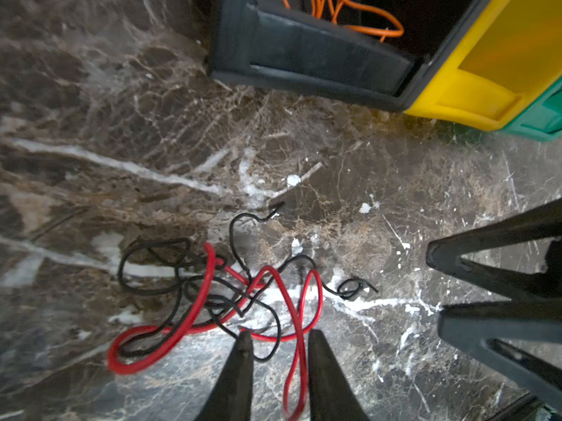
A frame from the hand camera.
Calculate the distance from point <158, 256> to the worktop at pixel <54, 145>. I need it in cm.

5.9 cm

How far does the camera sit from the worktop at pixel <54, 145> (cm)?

9.4 cm

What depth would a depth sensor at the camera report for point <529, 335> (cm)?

8.6 cm

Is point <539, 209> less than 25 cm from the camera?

yes

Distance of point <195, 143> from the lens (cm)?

11.9 cm

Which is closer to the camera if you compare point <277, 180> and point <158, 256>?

point <158, 256>

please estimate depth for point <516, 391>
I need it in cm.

31.8 cm

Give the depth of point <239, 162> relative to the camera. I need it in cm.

13.0 cm

